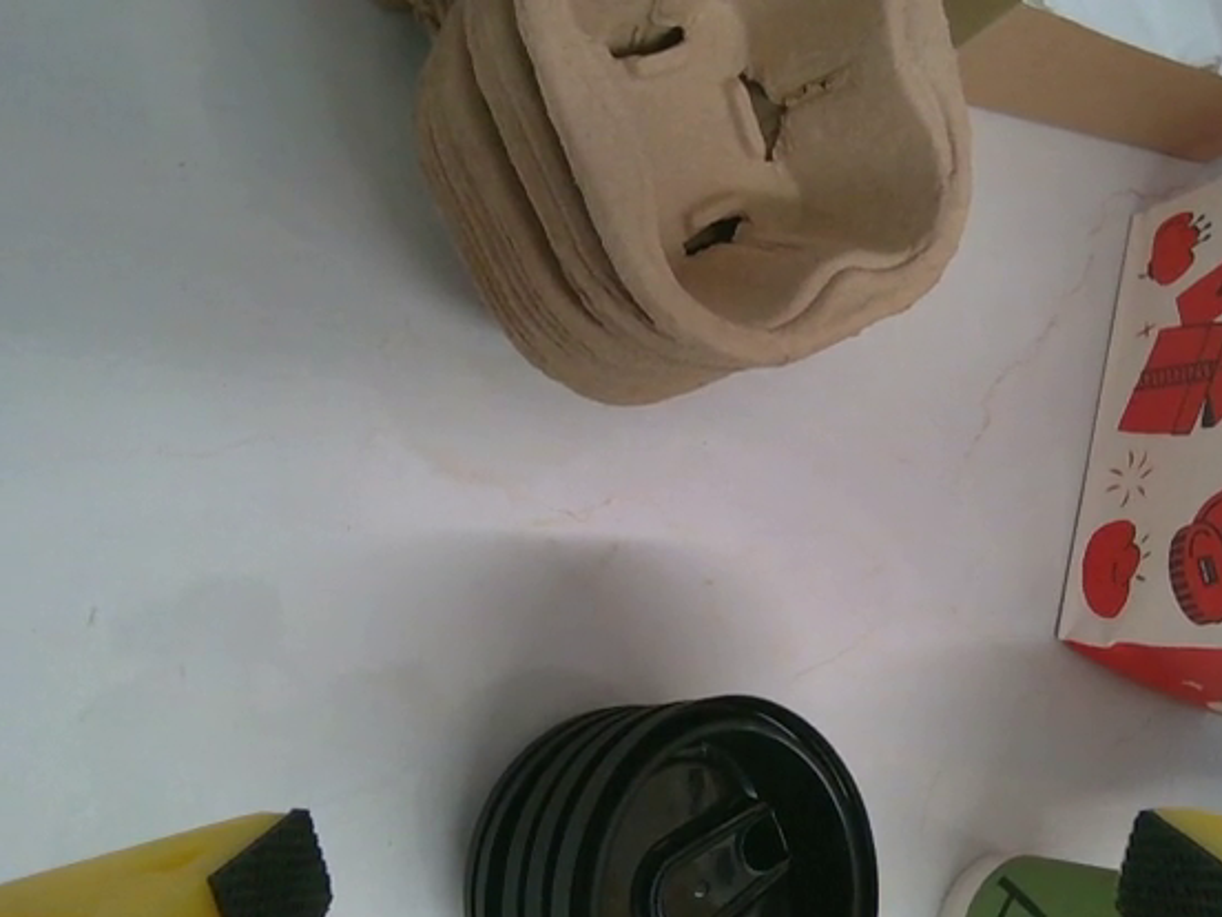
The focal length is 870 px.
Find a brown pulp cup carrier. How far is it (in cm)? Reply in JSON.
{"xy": [689, 193], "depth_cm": 21.4}
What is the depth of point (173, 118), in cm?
21.7
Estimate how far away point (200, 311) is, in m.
0.22
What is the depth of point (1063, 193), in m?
0.38
